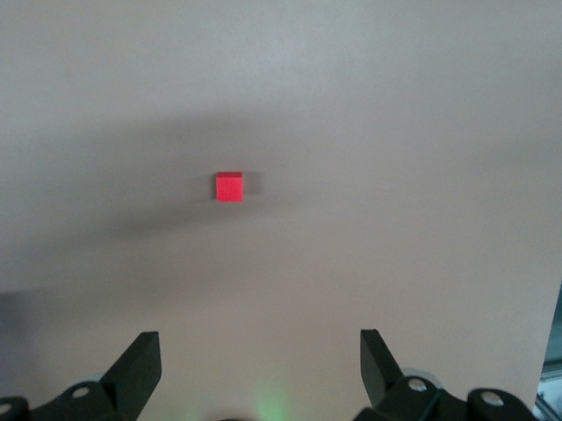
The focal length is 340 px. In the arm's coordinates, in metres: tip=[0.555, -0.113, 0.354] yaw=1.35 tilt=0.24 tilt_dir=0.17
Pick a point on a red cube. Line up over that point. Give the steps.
Red cube: at (229, 181)
Going straight down, the gripper lands at: (250, 172)
Offset right in the image ≈ -0.029 m
Offset up in the image ≈ -0.006 m
Image right, in the arm's axes = (cos(yaw), sin(yaw)) = (cos(1.35), sin(1.35)) = (0.219, 0.976)
Image up, in the arm's axes = (-sin(yaw), cos(yaw)) = (-0.976, 0.219)
Move = offset right · image right + offset up · image up = -0.029 · (0.219, 0.976) + (-0.006) · (-0.976, 0.219) = (0.000, -0.030) m
Target = tip + move = (0.555, -0.113) + (0.000, -0.030) = (0.555, -0.143) m
Distance to move = √(0.000² + (-0.030)²) = 0.030 m
Lined up before moving (within 0.02 m)? 0.030 ≥ 0.02, so no
